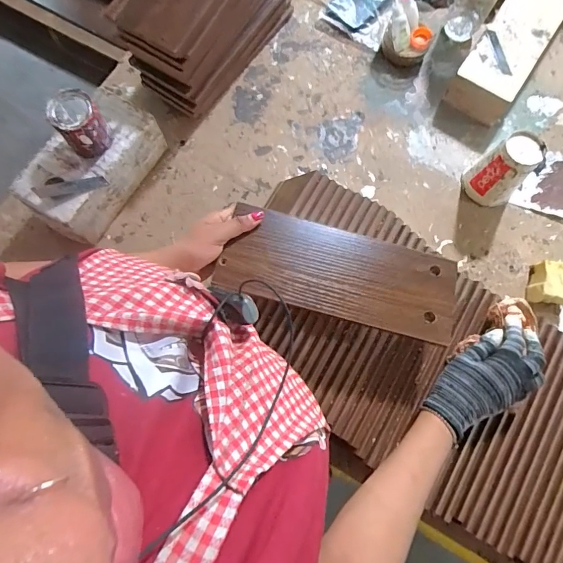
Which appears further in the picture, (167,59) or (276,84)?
(276,84)

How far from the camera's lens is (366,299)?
48.4cm

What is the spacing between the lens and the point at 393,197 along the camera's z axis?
71.7 centimetres

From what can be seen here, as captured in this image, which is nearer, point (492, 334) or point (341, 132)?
point (492, 334)

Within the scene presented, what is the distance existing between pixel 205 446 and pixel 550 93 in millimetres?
937

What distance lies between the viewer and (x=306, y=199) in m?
0.602

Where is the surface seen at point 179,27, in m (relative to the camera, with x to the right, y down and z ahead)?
(-0.148, -0.368, 0.569)

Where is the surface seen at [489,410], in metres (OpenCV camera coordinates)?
(0.257, 0.160, 0.486)

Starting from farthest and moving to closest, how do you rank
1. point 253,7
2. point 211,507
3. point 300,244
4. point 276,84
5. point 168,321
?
point 276,84 → point 253,7 → point 300,244 → point 168,321 → point 211,507

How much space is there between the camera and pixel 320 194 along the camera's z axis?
1.969ft

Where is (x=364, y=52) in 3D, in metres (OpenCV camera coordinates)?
(0.169, -0.468, 0.803)

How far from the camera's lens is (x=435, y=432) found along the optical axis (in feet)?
1.542

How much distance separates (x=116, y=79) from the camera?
2.572 feet

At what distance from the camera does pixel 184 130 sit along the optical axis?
0.732 meters

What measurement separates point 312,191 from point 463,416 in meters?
0.370

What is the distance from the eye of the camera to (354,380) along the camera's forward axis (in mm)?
533

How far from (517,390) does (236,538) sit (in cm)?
41.4

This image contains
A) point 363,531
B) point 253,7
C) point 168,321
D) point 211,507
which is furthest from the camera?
point 253,7

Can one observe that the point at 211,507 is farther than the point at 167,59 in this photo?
No

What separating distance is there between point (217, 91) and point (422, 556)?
5.425ft

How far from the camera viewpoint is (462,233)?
70.9 centimetres

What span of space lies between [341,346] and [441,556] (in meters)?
1.355

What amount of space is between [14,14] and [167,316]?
2.452 metres
